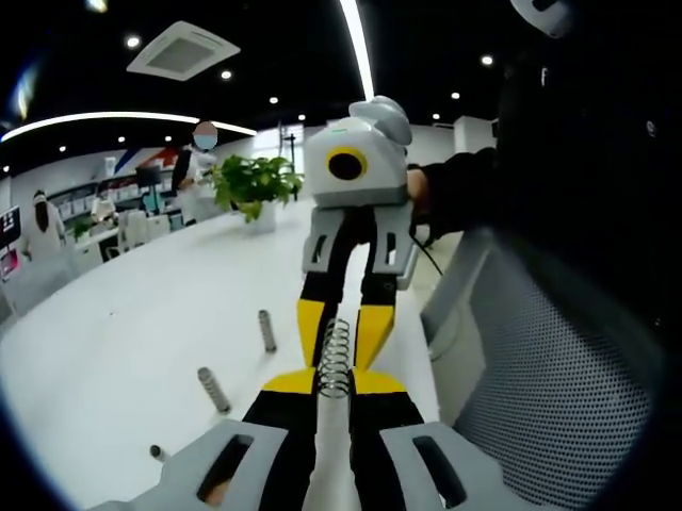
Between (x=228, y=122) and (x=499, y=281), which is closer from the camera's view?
(x=499, y=281)

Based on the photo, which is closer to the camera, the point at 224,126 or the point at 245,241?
the point at 245,241

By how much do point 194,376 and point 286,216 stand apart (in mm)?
1105

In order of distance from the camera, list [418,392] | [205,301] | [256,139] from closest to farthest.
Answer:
1. [418,392]
2. [205,301]
3. [256,139]

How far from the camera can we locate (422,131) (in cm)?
438.4

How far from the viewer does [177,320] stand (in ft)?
1.002

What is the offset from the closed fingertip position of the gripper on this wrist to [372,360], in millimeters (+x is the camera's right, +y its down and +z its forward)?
(18, 0, 11)

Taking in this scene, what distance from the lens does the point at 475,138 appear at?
3682 mm

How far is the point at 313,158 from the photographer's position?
147 mm

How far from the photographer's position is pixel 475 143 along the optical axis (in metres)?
3.717

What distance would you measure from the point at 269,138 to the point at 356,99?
2343 mm

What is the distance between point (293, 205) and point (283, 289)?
142.0cm

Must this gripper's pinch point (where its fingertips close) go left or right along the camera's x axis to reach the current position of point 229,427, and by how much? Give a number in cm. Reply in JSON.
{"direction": "left", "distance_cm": 3.6}

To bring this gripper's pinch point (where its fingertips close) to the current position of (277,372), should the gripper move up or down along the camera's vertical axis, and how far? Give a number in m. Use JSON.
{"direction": "down", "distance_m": 0.063}

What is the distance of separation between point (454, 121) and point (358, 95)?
243.4cm

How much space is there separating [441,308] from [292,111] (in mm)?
5399

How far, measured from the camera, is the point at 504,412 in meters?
0.117

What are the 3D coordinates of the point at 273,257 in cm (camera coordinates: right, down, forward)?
(-17.5, -1.9, 59.5)

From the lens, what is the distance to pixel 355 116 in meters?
0.152

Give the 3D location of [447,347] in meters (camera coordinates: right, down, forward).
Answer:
(0.149, 0.114, 0.267)

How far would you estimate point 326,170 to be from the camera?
0.153m

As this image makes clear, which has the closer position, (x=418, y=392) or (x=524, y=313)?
(x=524, y=313)

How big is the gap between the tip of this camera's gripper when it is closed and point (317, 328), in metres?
0.035

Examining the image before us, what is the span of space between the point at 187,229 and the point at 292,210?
2.333ft

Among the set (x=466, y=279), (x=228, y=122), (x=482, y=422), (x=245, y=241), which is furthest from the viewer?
(x=228, y=122)

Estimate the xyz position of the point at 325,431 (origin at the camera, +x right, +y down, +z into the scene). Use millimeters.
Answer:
(-11, 147, 158)

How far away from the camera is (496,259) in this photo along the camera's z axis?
0.218 metres
